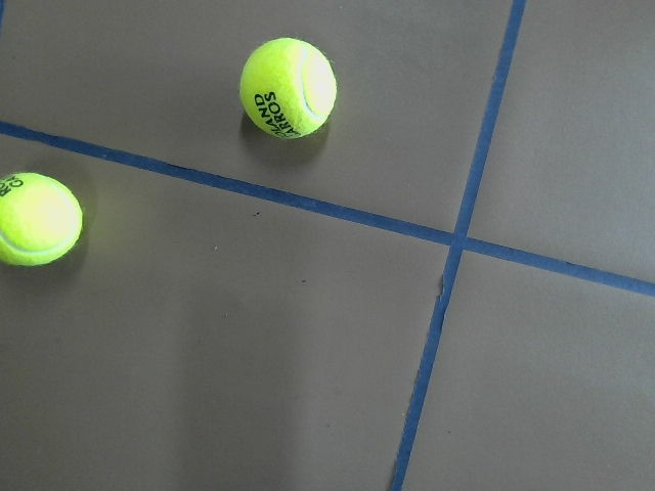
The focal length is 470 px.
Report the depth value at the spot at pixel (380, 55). 14.7 in
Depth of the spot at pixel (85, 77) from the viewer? 14.9 in
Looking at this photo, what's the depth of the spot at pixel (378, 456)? 14.6 in
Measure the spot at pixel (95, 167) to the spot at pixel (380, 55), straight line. 9.6 in
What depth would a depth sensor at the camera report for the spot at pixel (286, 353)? 14.7 in
